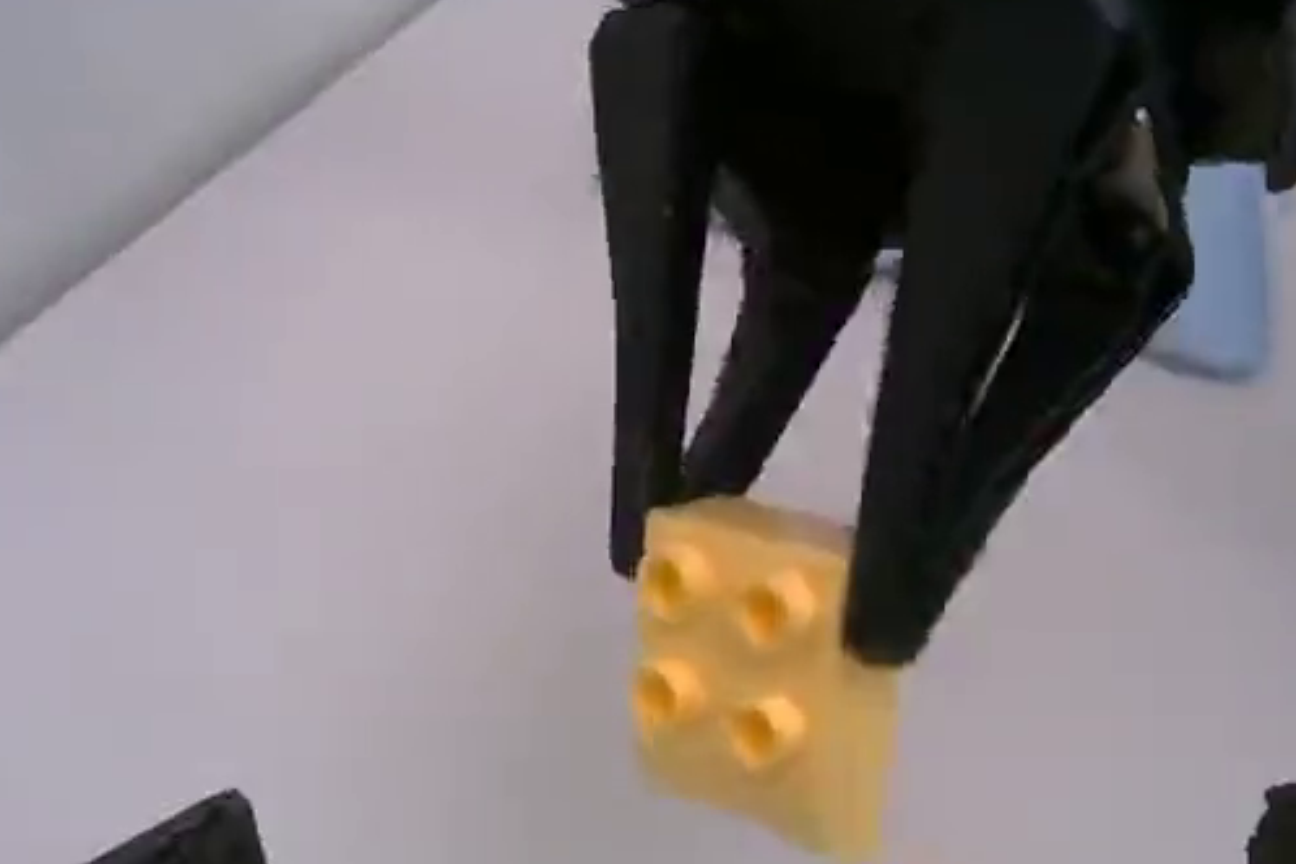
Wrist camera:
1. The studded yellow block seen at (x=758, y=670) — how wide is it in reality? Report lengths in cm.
3.6 cm
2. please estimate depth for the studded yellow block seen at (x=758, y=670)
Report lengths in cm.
13.1 cm
